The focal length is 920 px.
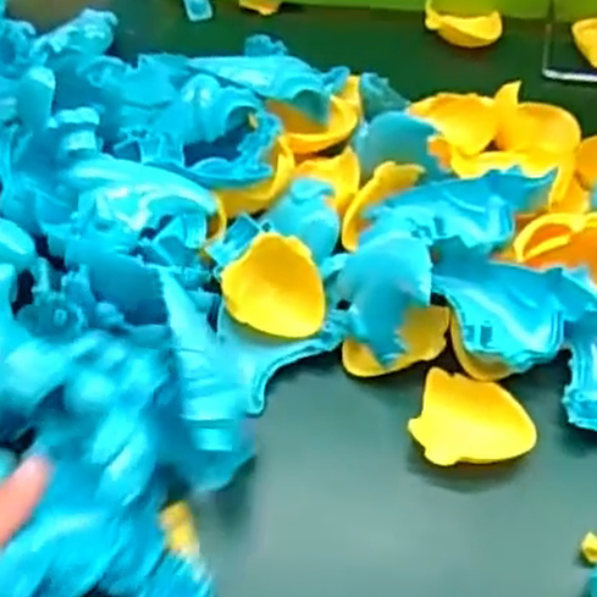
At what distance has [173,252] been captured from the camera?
385 mm

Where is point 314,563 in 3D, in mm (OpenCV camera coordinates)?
(6, 106, 363)

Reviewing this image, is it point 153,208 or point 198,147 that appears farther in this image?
point 198,147

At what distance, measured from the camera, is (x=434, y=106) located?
47.8cm

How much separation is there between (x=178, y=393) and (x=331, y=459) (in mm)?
84

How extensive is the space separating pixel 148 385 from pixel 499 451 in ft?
0.437

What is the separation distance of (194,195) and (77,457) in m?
0.139

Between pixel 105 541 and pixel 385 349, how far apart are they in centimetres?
13.1

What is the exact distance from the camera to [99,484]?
30.3 centimetres

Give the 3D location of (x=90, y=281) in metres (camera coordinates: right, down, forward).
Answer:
(-0.085, -0.007, 0.376)

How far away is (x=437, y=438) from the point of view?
13.60 inches

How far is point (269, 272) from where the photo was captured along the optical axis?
15.15 inches

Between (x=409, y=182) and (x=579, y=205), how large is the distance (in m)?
0.081

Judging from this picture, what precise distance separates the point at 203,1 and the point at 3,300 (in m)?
0.283

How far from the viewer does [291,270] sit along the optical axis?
38.5 cm

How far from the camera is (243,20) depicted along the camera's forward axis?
0.583 meters

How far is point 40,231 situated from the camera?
38.5 cm

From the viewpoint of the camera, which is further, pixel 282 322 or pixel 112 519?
pixel 282 322

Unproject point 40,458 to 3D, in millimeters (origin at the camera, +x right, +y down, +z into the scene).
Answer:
(-84, 52, 297)

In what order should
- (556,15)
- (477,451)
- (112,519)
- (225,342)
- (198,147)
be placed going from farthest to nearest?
(556,15) → (198,147) → (225,342) → (477,451) → (112,519)

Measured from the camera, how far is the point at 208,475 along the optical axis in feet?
1.067

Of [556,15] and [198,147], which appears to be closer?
[198,147]

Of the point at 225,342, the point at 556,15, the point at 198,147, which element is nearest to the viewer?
the point at 225,342
